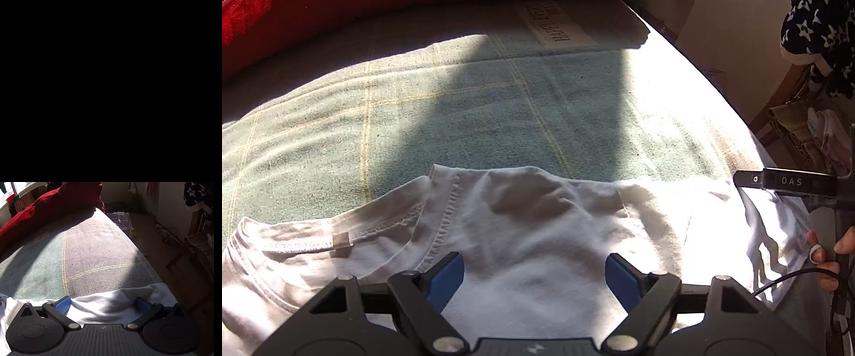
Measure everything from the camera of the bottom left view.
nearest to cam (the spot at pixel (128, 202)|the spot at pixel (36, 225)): spot at pixel (36, 225)
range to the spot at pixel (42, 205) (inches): 11.5
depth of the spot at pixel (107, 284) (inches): 5.8
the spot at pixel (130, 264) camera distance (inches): 7.0
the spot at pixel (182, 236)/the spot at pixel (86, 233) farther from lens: spot at pixel (182, 236)
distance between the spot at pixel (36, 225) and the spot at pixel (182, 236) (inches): 49.8
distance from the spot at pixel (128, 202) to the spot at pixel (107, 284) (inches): 74.2
